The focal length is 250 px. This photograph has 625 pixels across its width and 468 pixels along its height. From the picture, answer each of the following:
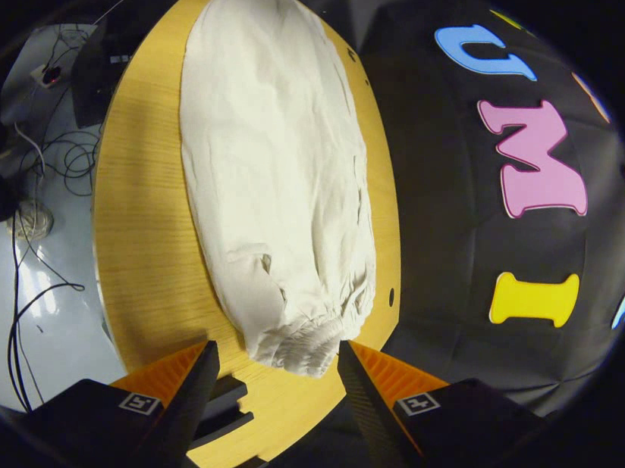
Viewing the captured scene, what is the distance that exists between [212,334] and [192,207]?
100 millimetres

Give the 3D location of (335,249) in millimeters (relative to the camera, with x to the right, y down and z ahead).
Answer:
(24, 18, 250)

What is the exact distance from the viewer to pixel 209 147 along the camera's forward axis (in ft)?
0.465

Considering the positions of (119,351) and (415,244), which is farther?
(415,244)

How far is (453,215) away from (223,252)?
67.3 cm

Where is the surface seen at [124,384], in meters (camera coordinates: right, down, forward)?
(-0.077, 0.075, 0.060)

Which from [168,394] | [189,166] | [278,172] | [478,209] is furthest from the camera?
[478,209]

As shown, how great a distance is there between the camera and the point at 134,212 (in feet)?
0.346

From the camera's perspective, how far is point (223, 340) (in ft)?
0.496

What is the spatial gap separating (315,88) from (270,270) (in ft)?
0.787

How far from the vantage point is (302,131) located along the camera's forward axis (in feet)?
0.746

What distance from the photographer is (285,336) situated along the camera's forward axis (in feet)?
0.565

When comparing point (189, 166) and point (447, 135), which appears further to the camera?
point (447, 135)

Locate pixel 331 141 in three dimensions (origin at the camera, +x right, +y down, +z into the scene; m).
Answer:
(0.025, -0.118, 0.256)

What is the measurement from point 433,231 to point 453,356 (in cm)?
47.7

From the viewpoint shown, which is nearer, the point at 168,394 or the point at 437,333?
the point at 168,394

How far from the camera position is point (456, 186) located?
602 mm

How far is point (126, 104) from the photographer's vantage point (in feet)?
0.308

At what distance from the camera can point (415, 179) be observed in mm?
695

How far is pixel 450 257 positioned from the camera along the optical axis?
0.639 m

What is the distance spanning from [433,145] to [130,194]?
0.762 metres

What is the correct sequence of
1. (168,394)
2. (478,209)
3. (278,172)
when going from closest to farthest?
(168,394), (278,172), (478,209)

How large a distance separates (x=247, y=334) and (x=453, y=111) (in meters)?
0.795
